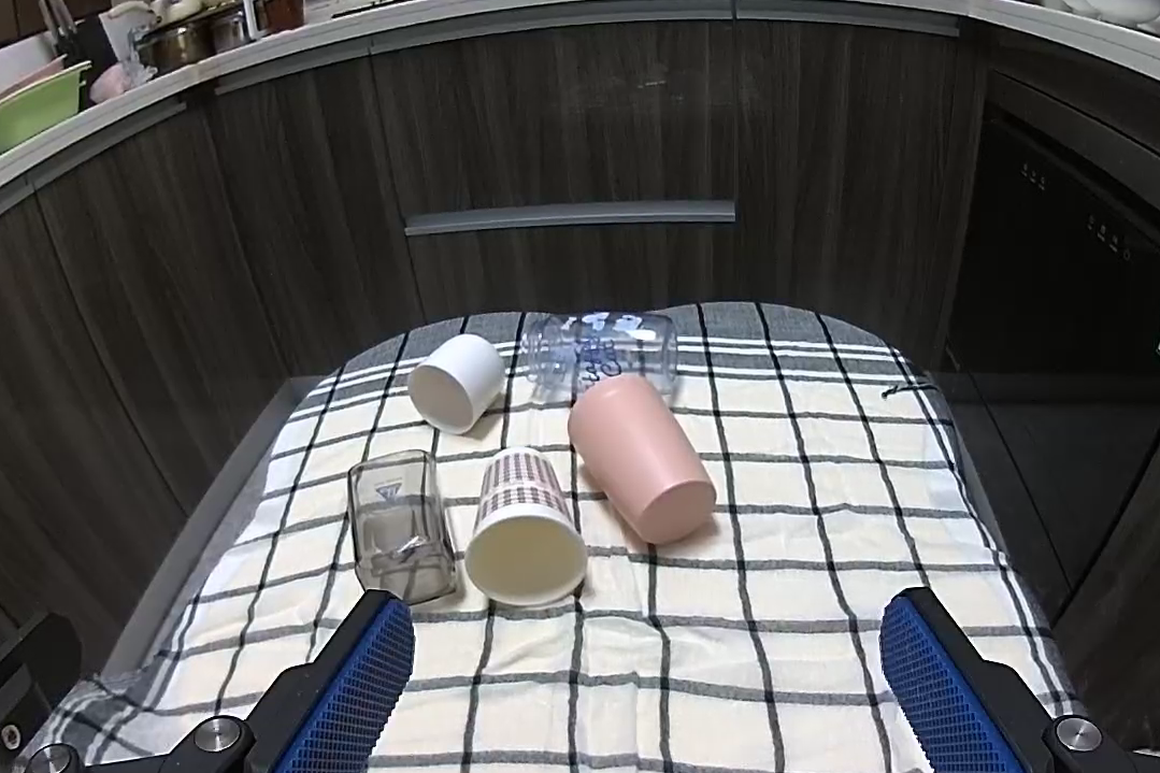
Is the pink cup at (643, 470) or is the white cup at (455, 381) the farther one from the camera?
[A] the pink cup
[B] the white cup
B
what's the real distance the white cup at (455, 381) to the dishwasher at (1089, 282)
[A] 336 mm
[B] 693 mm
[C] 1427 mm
B
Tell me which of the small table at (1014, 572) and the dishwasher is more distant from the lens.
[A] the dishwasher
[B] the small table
A
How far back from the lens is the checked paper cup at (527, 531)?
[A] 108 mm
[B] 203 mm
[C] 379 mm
C
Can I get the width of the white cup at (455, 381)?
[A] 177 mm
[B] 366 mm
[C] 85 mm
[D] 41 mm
C
